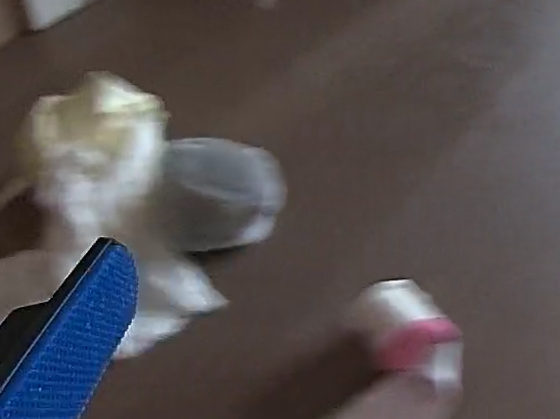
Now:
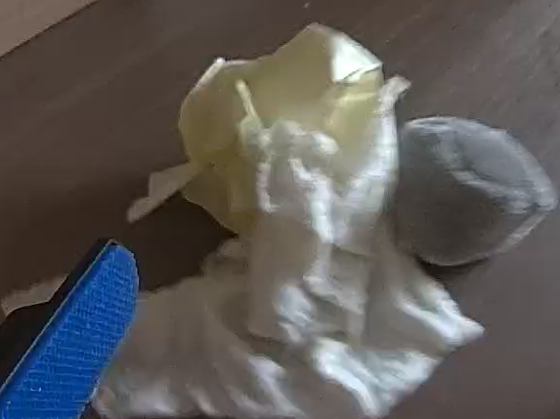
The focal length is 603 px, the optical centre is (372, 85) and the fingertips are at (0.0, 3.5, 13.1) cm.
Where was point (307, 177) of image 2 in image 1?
[76, 181]
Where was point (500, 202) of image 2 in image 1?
[214, 204]
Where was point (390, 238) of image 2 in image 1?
[153, 229]
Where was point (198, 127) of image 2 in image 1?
[23, 145]
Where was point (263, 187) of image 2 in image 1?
[52, 189]
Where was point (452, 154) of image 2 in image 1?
[193, 167]
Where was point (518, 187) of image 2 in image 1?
[239, 191]
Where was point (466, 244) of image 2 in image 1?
[202, 236]
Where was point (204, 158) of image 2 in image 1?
[30, 168]
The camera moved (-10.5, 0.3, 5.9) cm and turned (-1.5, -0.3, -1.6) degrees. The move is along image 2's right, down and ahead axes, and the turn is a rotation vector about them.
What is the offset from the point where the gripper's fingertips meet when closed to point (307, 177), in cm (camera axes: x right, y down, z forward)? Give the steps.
Same point in image 1: (76, 181)
Lens distortion: too large to triangulate
Estimated depth ~ 17.0 cm
Right of the camera = (x - centre x) * depth / focal length = (307 - 372) * 17.0 / 603 = -1.8 cm
Down from the camera = (y - centre y) * depth / focal length = (177 - 85) * 17.0 / 603 = 2.6 cm
From the fingertips = (right, down, depth) - fingertips = (-1.8, 2.6, 17.0) - (0.0, 3.5, 13.1) = (-1.8, -0.9, 3.9) cm
Would the fingertips close on that exact spot? no
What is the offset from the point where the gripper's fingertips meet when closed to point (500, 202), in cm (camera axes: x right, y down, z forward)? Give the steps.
Same point in image 1: (214, 204)
Lens distortion: small
Corrected for the turn = (214, 204) rotated by (1.5, 0.3, 1.6) degrees = (215, 183)
Parallax in x = 215 - 500 = -285 px
Pixels from centre = 215 - 372 = -157 px
Depth = (focal length * move right - pixels from centre * move ahead) / parallax = (603 * (-10.5) - (-157) * 5.9) / (-285) = (-6331.5 - (-926.3)) / (-285) = -5405.2 / (-285) = 19.0 cm
Right of the camera ~ 4.1 cm
Down from the camera ~ 3.8 cm
From the fingertips = (right, down, depth) - fingertips = (4.1, 3.8, 19.0) - (0.0, 3.5, 13.1) = (4.1, 0.3, 5.9) cm
Would the fingertips close on that exact spot? no
